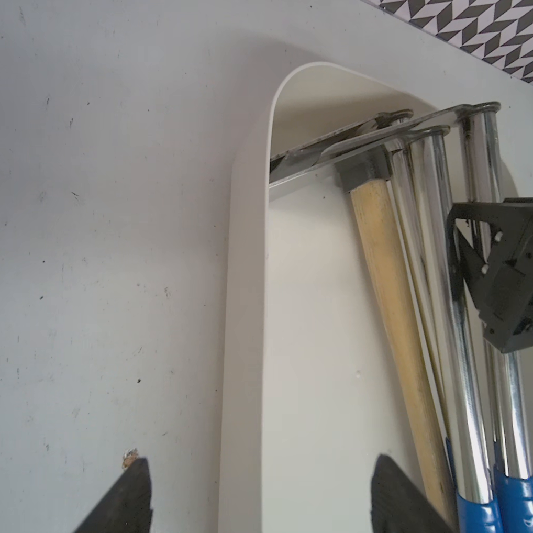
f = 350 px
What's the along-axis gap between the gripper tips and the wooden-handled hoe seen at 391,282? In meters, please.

0.179 meters

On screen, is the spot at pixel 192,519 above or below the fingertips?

below

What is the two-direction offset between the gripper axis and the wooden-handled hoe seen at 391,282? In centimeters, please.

right: 12.9 centimeters, then down: 5.9 centimeters

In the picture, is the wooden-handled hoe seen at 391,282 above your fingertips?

yes

